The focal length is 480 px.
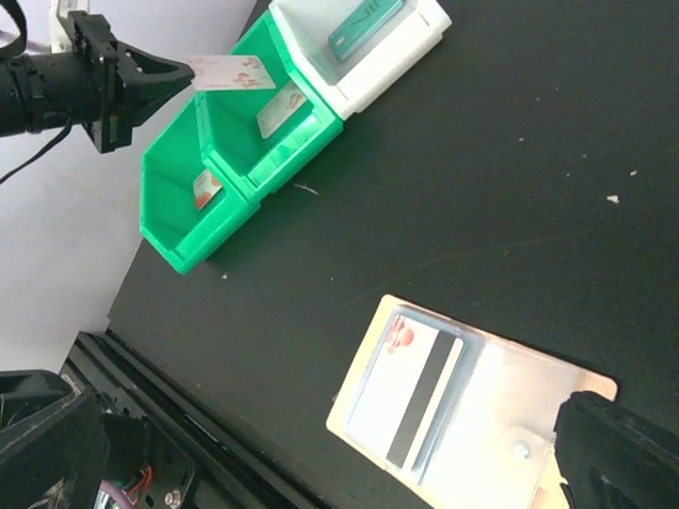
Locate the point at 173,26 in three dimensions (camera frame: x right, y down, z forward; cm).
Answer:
(-26.1, -35.8, 73.9)

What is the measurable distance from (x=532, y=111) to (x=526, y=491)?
0.241 metres

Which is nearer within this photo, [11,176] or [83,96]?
[83,96]

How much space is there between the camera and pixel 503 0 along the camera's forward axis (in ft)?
1.312

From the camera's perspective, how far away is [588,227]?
0.284 m

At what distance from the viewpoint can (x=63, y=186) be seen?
664 millimetres

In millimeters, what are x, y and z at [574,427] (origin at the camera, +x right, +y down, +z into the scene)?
(43, 32, 90)

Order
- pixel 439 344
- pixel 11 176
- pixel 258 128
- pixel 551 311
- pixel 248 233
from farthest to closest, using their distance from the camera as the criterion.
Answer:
pixel 11 176, pixel 258 128, pixel 248 233, pixel 439 344, pixel 551 311

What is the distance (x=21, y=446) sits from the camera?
69 mm

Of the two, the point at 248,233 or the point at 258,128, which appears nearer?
the point at 248,233

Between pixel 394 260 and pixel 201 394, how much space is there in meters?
0.239

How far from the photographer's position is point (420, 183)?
381 mm

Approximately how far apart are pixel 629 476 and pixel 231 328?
16.72 inches

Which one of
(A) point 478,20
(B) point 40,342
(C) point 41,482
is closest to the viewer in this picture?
(C) point 41,482

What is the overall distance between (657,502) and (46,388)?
0.446 m

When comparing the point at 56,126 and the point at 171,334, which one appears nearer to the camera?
the point at 56,126

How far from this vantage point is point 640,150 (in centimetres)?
28.2

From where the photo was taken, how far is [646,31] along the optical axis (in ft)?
1.009

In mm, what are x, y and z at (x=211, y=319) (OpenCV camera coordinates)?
(-133, 68, 497)

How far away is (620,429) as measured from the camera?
77 millimetres

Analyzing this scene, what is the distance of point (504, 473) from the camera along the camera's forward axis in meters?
0.254

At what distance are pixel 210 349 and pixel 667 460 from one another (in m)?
0.453

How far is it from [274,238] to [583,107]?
11.34 inches
